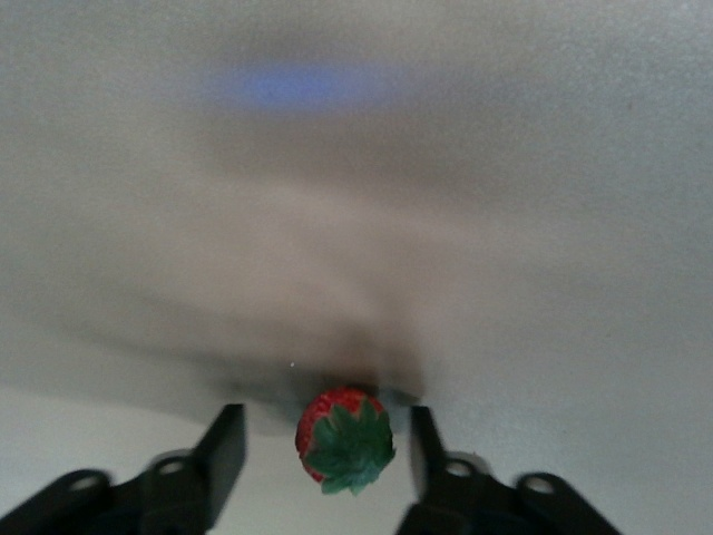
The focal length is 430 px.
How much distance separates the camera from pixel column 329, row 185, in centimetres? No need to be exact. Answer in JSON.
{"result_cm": 11}
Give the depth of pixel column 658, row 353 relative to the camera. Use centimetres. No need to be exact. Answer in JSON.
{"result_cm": 14}
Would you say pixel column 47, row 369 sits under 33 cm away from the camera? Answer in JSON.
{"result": true}
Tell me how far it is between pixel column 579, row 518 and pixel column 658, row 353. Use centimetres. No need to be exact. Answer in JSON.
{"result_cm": 7}
